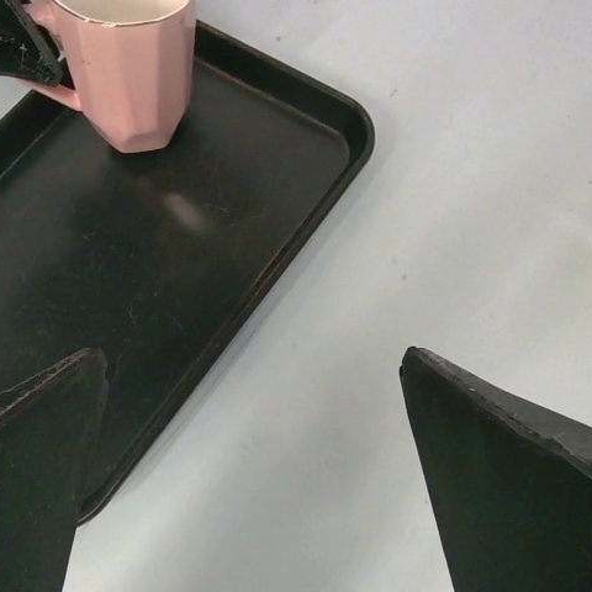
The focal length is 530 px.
To widen the gripper's gap from the tray at (78,246), is a move to the left or to the right needed?
right
fingertips past the tray at (78,246) after moving the gripper 10 cm forward? (yes/no)
no
